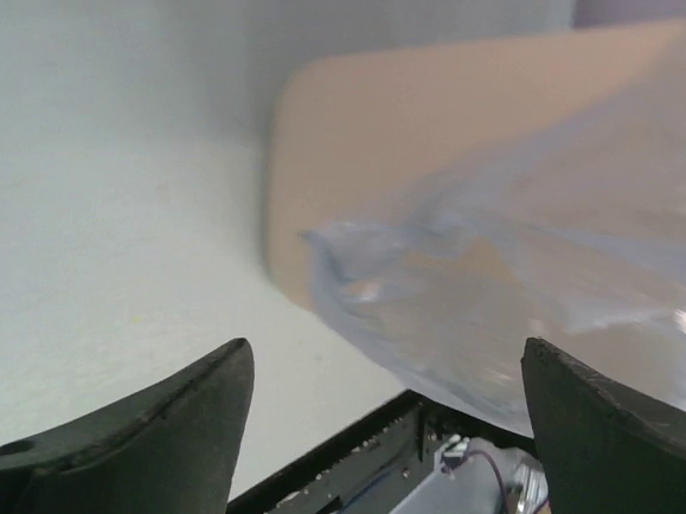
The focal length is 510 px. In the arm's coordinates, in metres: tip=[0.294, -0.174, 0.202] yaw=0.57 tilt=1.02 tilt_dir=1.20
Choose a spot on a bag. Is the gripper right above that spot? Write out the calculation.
Bag: pixel (587, 249)
Spot straight below the gripper: (85, 241)
Error right in the image ≈ 0.075 m
Error up in the image ≈ 0.017 m
Image right, in the arm's axes = (cos(yaw), sin(yaw)) = (cos(0.57), sin(0.57)) = (0.842, 0.540)
Image up, in the arm's axes = (-sin(yaw), cos(yaw)) = (-0.540, 0.842)
Move = error right × image right + error up × image up = 0.075 × (0.842, 0.540) + 0.017 × (-0.540, 0.842) = (0.054, 0.055) m
Target = tip + move = (0.294, -0.174) + (0.054, 0.055) = (0.348, -0.119) m
Length of the move = √(0.054² + 0.055²) = 0.077 m
Lined up (within 0.02 m)? 0.077 ≥ 0.02, so no
